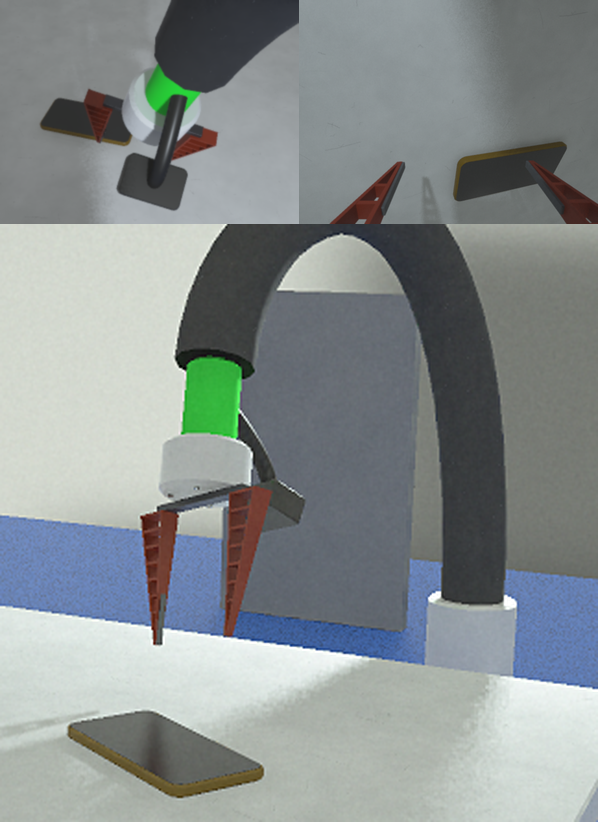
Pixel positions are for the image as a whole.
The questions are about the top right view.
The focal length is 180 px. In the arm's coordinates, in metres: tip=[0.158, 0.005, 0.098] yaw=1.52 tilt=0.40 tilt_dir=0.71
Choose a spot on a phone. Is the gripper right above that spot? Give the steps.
Phone: at (503, 170)
Where the gripper would land: (445, 123)
Error right in the picture ≈ 0.066 m
Error up in the picture ≈ -0.075 m
Picture right, in the arm's axes = (cos(yaw), sin(yaw)) = (cos(1.52), sin(1.52)) = (0.051, 0.999)
Picture up, in the arm's axes = (-sin(yaw), cos(yaw)) = (-0.999, 0.051)
Move = error right × picture right + error up × picture up = 0.066 × (0.051, 0.999) + (-0.075) × (-0.999, 0.051) = (0.078, 0.062) m
Target = tip + move = (0.158, 0.005) + (0.078, 0.062) = (0.236, 0.067) m
Length of the move = √(0.078² + 0.062²) = 0.100 m
Lined up (within 0.02 m)? 0.100 ≥ 0.02, so no
